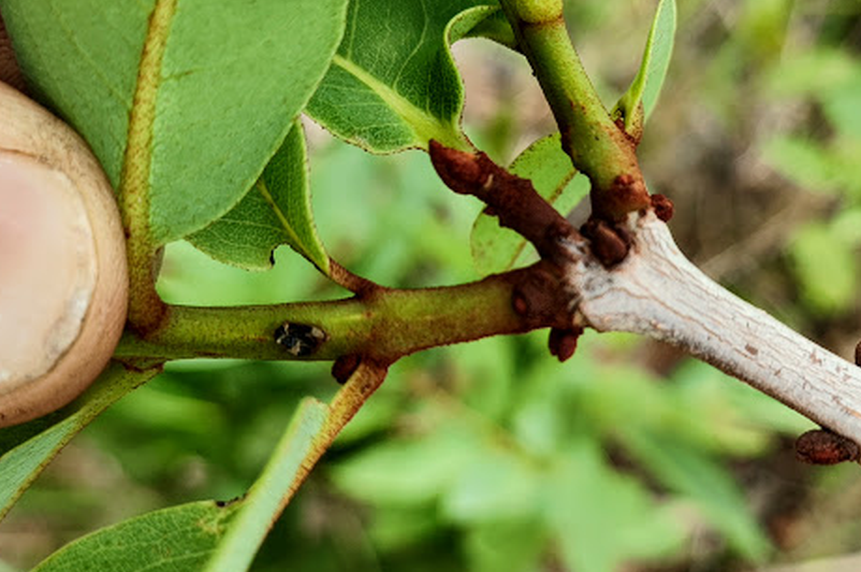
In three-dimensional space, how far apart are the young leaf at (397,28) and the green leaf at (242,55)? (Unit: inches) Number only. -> 0.6
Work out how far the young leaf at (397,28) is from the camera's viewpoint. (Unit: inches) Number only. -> 3.9
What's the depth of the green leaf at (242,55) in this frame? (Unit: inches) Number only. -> 3.4
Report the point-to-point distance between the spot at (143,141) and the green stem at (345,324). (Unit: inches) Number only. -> 0.6
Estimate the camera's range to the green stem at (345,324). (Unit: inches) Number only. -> 3.7
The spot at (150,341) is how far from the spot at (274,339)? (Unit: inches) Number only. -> 0.3
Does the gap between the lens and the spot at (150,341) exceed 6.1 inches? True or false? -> False.
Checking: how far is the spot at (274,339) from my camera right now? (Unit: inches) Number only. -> 3.6
